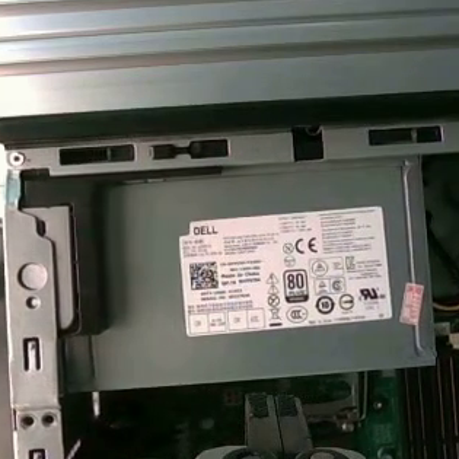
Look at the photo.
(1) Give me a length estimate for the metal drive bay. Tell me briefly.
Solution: Best guess, 7.7 cm.
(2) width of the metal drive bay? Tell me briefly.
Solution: roughly 4.2 cm
